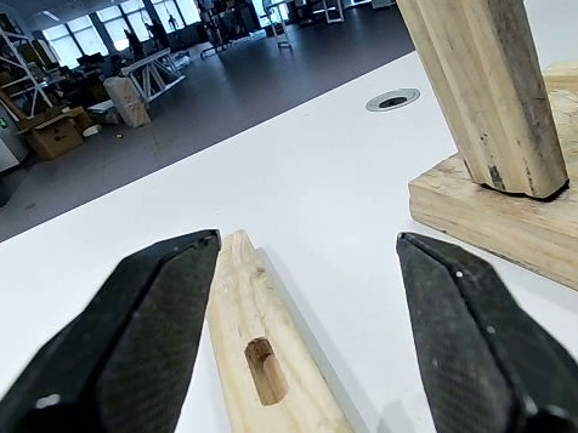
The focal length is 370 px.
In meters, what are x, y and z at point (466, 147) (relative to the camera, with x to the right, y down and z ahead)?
(0.079, -0.031, 0.159)

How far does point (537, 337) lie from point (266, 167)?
309mm

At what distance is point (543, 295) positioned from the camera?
0.141 m

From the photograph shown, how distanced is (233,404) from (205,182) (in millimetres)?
267

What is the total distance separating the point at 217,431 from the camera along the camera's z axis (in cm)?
14.7

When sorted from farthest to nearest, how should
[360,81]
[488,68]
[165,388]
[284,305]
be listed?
[360,81] → [284,305] → [488,68] → [165,388]

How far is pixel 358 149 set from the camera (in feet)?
1.045

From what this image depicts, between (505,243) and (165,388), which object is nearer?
(165,388)

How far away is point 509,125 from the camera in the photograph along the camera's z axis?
134 mm

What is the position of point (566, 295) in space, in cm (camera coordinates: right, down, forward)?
(11.0, 3.1, 13.7)

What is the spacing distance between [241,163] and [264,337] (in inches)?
10.19

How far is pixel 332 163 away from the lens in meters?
0.311

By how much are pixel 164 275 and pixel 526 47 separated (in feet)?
0.444

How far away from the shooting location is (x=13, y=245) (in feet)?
1.277

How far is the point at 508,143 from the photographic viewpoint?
0.140 m

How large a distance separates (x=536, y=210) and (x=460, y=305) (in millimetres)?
113

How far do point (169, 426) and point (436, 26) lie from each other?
14.3 centimetres

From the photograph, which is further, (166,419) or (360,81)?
(360,81)

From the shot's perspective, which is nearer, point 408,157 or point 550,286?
point 550,286

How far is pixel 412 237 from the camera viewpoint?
90 millimetres

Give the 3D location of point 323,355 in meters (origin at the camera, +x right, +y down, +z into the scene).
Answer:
(0.015, 0.060, 0.156)

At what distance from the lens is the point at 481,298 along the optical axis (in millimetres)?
61

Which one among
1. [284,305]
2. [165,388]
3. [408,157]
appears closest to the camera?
[165,388]
